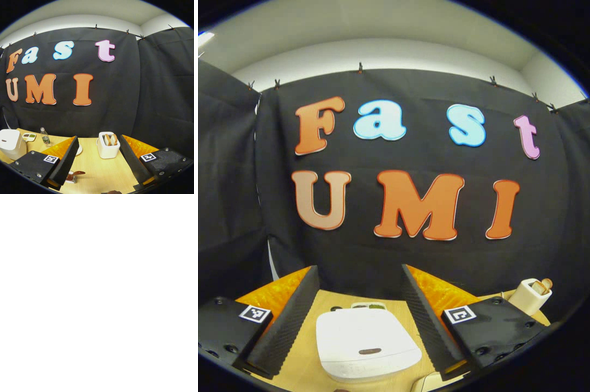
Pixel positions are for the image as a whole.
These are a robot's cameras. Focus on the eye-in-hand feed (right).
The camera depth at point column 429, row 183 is 707 millimetres.
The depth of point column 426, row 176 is 708 millimetres.
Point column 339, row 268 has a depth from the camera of 769 millimetres.
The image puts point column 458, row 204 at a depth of 703 millimetres.
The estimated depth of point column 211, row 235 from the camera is 386 millimetres.
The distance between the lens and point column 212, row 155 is 420 millimetres.
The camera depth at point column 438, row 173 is 704 millimetres.
